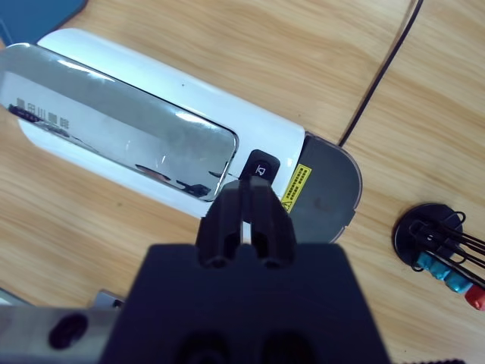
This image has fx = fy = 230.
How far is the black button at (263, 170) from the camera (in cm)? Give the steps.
Real size ≈ 2.0 cm
Edges: (246, 163), (275, 175)
Size in the image = √((275 - 246)² + (175 - 163)²) = 31 px
Depth = focal length × real size / size in the image = 230 × 2.0 / 31 = 14.8 cm
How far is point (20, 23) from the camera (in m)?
0.335
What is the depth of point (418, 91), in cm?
32.9
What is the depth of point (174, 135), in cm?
14.1
